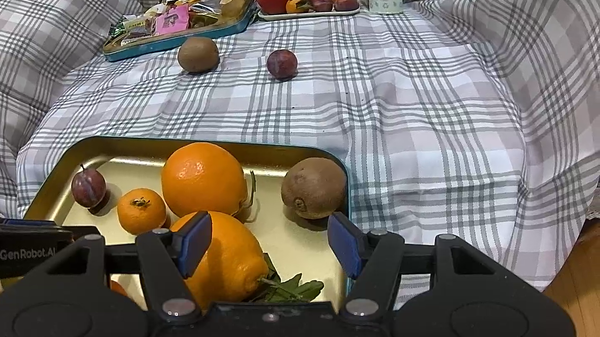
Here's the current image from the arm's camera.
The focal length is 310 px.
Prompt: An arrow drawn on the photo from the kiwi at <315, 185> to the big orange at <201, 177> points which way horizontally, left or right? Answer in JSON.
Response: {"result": "left"}

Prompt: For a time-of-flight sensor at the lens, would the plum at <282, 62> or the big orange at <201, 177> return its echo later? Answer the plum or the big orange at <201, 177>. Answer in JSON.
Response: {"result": "the plum"}

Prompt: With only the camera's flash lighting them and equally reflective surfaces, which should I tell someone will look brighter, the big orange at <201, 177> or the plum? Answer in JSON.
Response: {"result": "the big orange"}

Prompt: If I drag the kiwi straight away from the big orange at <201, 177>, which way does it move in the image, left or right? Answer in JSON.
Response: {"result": "right"}

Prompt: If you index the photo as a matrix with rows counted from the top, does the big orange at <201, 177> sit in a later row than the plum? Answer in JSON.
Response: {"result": "yes"}

